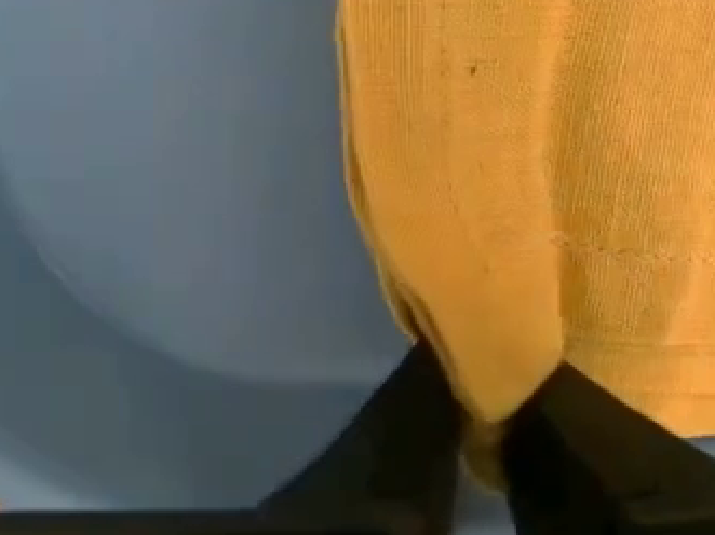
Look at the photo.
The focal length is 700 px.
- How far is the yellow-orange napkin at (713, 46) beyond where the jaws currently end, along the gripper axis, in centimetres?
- approx. 1.3cm
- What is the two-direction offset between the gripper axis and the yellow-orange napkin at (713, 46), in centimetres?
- right 3.8cm, then up 4.5cm
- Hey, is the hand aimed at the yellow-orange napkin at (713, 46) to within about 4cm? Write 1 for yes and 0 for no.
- 0
